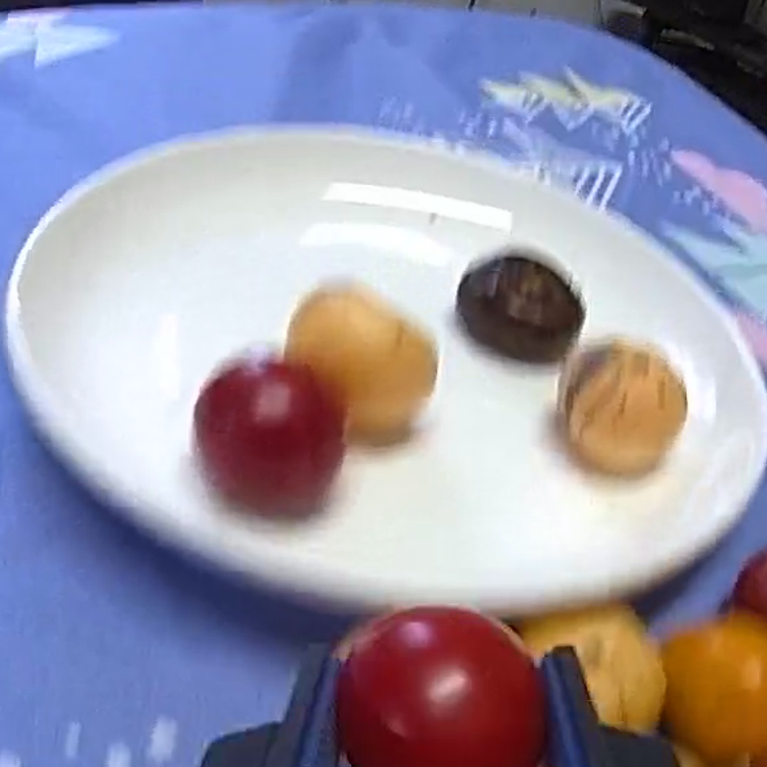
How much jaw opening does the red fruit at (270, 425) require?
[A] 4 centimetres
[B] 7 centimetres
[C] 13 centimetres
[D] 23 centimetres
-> A
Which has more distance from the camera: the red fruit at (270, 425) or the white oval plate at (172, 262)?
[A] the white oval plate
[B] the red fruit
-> A
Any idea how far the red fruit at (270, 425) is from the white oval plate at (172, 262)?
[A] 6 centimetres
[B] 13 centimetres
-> B
